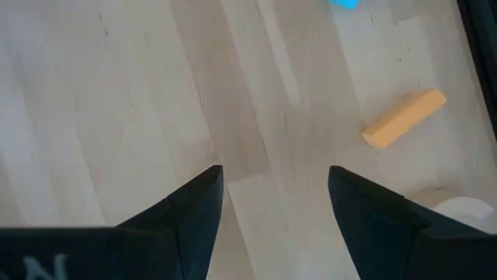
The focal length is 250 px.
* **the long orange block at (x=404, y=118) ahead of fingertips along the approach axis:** 9.6 cm
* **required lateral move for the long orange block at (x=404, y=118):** Right
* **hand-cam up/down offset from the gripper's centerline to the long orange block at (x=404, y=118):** Up by 0.1 cm
